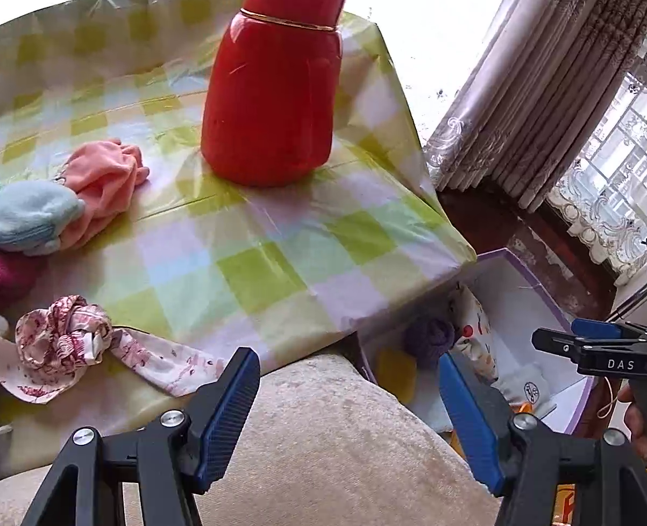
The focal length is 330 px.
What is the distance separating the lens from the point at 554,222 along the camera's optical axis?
1663 millimetres

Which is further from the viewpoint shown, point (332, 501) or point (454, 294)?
point (454, 294)

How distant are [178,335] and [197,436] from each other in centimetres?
16.6

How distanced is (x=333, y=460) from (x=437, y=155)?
52.95 inches

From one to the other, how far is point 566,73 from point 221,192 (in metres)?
1.770

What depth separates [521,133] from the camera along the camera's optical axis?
1.451 m

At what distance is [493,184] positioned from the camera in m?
1.747

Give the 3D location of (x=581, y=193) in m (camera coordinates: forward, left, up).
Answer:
(1.480, -1.502, 0.415)

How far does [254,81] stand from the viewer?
25.1 centimetres

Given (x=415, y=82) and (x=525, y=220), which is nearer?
(x=415, y=82)

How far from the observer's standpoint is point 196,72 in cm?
46.6

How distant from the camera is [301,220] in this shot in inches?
12.68

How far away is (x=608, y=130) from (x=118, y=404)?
2.297 m

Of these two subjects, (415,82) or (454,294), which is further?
(415,82)

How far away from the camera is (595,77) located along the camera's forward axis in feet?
3.268

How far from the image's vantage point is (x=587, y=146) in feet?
4.688

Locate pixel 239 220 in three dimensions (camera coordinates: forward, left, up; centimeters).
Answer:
(30.2, 7.9, 4.0)

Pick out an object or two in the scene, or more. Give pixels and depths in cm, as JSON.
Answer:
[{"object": "floral scrunchie", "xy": [65, 336], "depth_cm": 15.3}, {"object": "checked tablecloth", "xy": [246, 261], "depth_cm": 27.5}]
